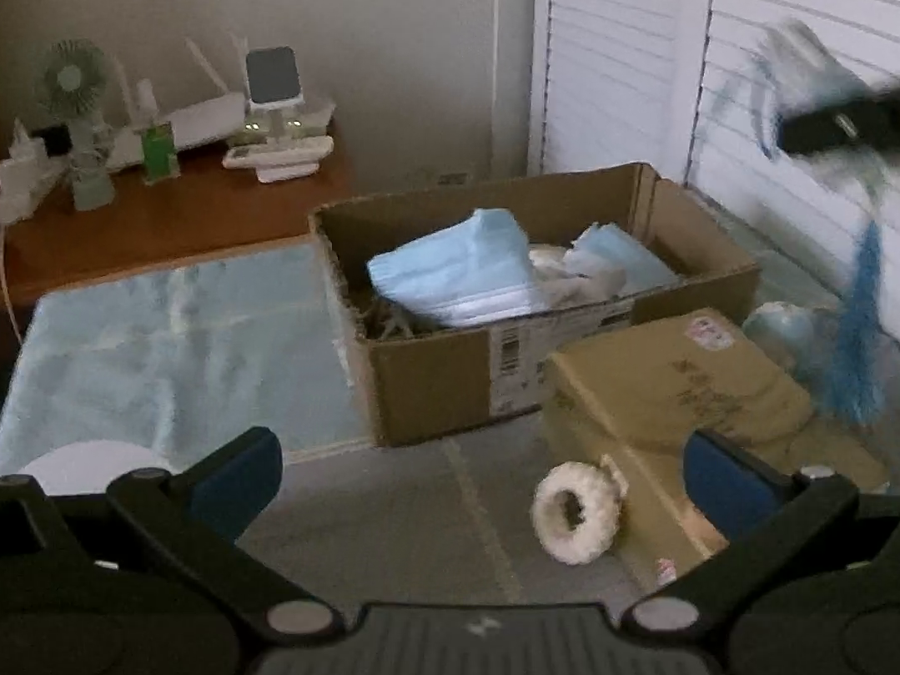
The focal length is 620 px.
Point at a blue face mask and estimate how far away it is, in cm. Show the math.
Location: (469, 274)
Opposite edges: (386, 298), (528, 254)
Size in the image = √((528 − 386)² + (298 − 254)²) = 149 px
True size ≈ 7.1 cm
Depth = focal length × true size / size in the image = 620 × 7.1 / 149 = 29.5 cm
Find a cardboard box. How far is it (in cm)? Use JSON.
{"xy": [455, 380], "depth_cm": 28.0}
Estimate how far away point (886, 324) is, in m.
0.386
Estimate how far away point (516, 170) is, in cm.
108.4
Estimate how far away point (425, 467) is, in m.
0.287
